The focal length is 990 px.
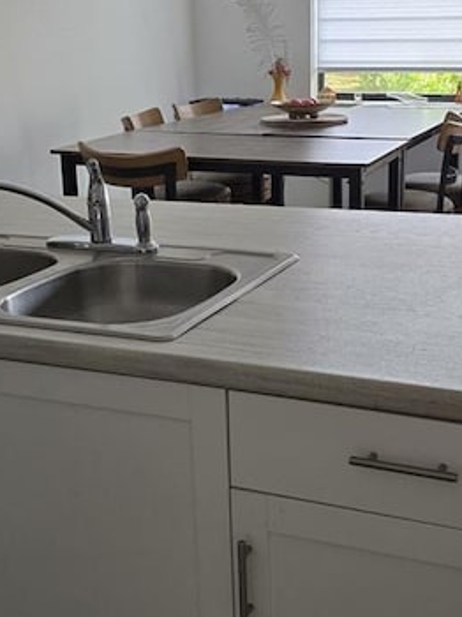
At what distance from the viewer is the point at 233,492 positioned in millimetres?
1369

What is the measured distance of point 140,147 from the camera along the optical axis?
4088mm

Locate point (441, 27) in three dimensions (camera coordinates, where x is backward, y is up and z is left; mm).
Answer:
(-6020, 1750, -1311)

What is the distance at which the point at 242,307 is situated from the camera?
153 centimetres

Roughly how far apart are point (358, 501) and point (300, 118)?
3531 mm

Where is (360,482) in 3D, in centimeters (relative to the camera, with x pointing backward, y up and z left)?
(-128, -22, -17)

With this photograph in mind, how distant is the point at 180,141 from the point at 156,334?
2892 millimetres

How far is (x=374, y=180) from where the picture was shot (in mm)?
4801

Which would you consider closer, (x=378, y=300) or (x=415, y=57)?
(x=378, y=300)

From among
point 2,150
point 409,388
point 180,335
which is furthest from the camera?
point 2,150

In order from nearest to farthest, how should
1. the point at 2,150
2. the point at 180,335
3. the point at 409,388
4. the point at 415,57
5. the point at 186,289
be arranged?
the point at 409,388 < the point at 180,335 < the point at 186,289 < the point at 2,150 < the point at 415,57

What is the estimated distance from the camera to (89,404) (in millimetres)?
1435

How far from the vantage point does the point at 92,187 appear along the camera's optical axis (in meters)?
1.87

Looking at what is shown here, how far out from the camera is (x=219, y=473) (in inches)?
53.9

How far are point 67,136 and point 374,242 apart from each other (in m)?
3.83

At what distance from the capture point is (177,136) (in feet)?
14.3

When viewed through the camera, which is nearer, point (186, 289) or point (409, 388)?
point (409, 388)

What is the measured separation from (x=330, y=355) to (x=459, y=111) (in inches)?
151

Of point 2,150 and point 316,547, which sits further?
point 2,150

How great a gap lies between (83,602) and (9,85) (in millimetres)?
3839

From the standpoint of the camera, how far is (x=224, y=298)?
1.56 meters

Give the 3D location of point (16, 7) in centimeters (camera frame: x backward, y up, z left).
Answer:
(-492, 150, 106)

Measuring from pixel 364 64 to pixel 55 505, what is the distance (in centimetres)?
526
